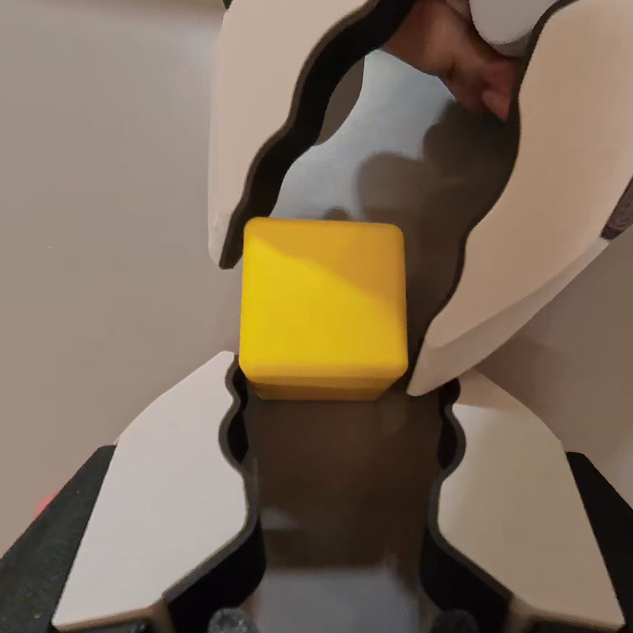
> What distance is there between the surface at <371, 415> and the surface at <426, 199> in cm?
Somewhere around 8.5 cm.
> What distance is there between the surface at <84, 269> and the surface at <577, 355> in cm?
Somewhere around 17.4 cm.
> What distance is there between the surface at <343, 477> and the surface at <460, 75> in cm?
Somewhere around 12.9 cm.
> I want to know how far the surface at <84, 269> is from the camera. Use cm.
About 15.7 cm from the camera.
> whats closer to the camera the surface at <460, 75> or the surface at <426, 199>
That's the surface at <460, 75>.
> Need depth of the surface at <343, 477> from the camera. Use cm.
13.4 cm.
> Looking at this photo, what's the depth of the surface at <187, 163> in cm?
Somewhere near 17.3 cm.
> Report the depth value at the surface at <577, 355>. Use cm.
Around 15.1 cm.
